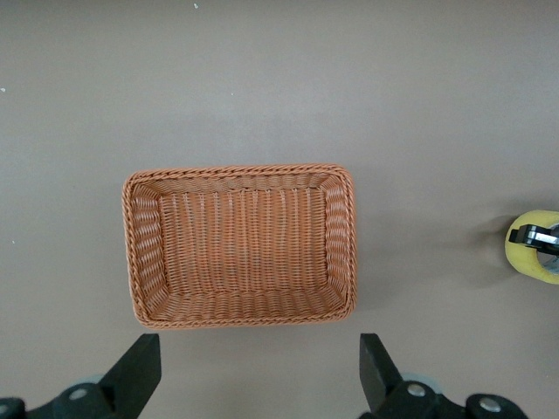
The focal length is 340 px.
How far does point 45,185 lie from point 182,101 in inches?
10.35

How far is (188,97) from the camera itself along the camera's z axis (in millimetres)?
540

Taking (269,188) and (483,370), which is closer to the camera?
(269,188)

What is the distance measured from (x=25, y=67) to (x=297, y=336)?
62.0cm

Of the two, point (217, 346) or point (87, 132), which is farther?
point (217, 346)

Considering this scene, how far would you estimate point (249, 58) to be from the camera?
53.8 centimetres

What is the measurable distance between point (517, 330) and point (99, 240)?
74.8 centimetres

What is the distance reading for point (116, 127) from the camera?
1.776 feet

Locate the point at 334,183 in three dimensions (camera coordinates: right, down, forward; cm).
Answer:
(8.2, -4.6, 52.6)

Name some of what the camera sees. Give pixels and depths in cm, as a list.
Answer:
- brown basket (235, 170): 50.0 cm
- tape (524, 258): 53.8 cm

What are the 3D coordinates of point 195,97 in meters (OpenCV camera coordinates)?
(-0.139, -0.186, 0.541)

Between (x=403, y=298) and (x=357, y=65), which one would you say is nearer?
(x=357, y=65)

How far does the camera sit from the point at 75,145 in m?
0.542

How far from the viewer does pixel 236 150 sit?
0.552 metres

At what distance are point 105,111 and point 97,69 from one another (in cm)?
6.5

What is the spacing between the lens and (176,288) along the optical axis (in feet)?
1.871

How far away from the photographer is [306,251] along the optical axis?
0.572 metres

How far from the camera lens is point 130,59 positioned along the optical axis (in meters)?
0.531
